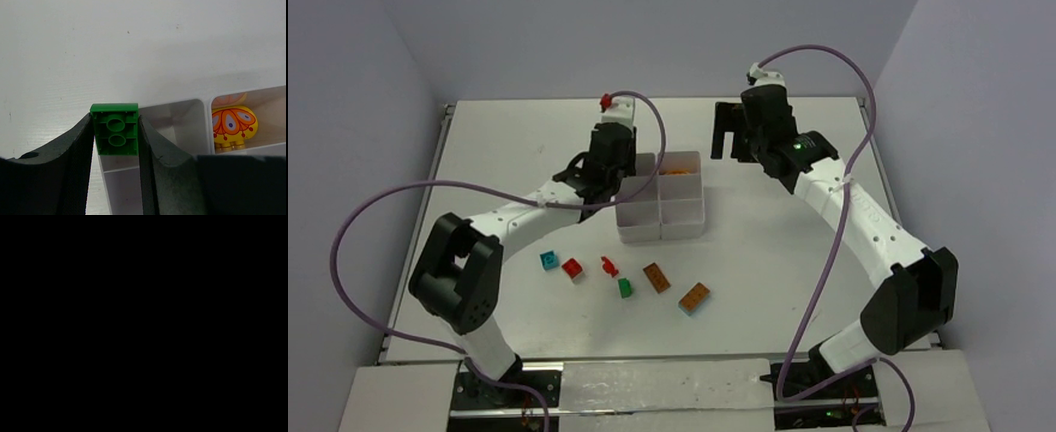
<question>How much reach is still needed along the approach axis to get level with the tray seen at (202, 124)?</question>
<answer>~1.1 cm.</answer>
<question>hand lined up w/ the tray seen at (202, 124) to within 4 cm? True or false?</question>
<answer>False.</answer>
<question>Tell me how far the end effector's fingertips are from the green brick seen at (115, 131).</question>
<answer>~1.0 cm.</answer>
